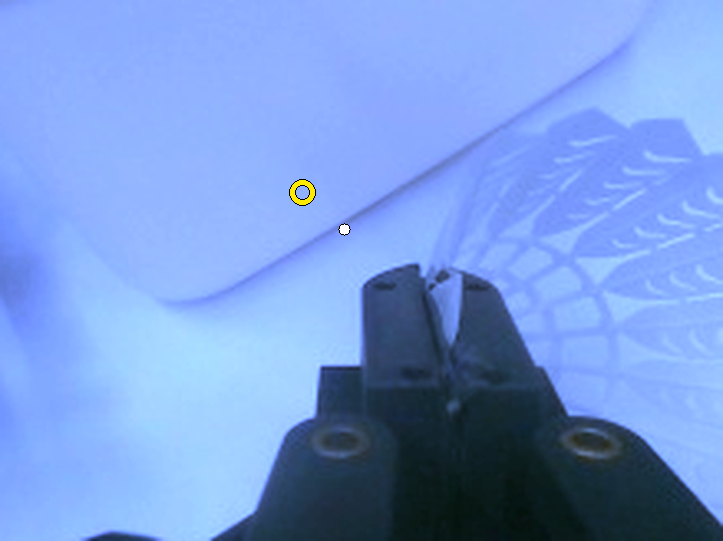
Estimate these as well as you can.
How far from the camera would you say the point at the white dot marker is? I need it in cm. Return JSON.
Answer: {"estimate_cm": 28}
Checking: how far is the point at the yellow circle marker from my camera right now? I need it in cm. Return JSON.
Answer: {"estimate_cm": 24}
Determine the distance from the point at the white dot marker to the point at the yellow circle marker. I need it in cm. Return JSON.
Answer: {"estimate_cm": 4}
